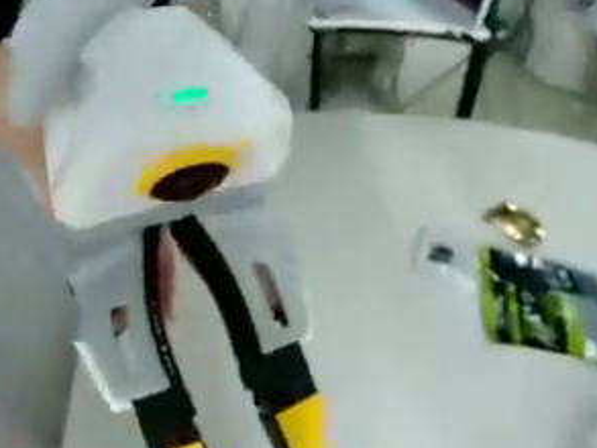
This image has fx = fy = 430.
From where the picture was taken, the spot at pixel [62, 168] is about 11 cm away.
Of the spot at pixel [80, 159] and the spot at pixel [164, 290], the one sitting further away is the spot at pixel [164, 290].
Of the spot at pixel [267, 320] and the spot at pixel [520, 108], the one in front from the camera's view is the spot at pixel [267, 320].
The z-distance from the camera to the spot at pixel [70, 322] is 30 cm.
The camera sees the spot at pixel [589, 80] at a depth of 280 cm.
